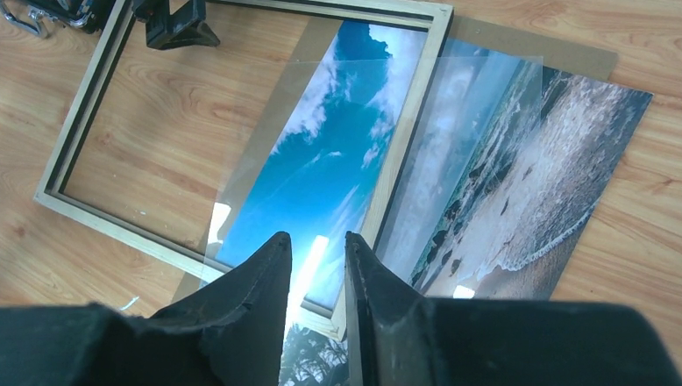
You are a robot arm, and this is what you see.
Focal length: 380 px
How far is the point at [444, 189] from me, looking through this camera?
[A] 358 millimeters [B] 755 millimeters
A
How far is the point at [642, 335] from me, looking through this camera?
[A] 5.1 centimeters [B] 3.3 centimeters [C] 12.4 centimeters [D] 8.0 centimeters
B
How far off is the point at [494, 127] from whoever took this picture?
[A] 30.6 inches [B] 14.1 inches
B
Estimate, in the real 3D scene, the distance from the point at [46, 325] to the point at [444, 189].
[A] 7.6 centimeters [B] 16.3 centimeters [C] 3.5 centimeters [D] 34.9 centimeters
D
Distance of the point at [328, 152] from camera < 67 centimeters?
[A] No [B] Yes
B
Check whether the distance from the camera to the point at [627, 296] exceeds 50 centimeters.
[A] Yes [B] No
B
